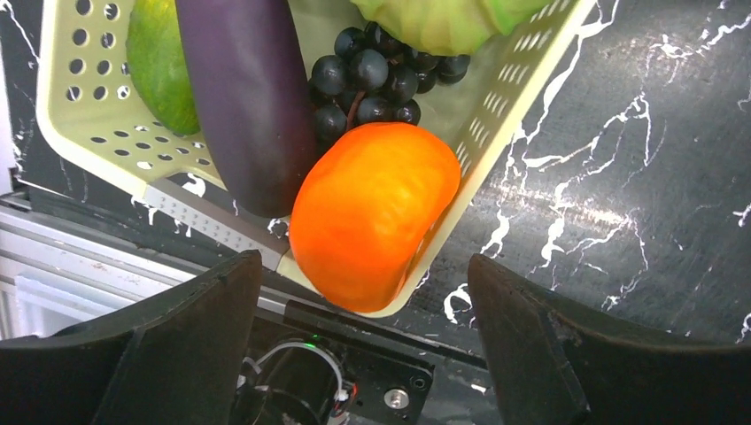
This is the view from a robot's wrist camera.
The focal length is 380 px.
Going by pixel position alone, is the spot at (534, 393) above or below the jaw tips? below
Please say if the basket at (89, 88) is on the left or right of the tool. left
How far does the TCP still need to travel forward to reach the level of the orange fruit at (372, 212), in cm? 0.6 centimetres
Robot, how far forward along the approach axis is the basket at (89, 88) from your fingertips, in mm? 92 millimetres
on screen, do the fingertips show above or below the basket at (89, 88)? below
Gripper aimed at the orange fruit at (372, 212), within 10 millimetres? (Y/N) N
